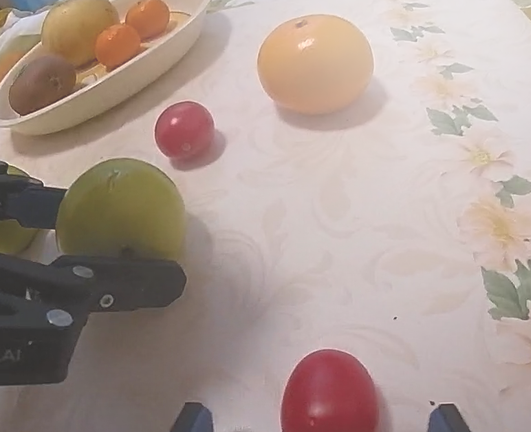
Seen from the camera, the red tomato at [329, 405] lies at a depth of 107 mm.
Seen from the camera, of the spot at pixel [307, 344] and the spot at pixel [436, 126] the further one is the spot at pixel [436, 126].
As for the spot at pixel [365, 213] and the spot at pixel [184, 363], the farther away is the spot at pixel [365, 213].
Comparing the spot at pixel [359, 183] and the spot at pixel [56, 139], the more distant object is the spot at pixel [56, 139].
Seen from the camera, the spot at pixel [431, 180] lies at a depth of 178 mm.
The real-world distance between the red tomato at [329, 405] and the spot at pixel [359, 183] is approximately 107 mm.
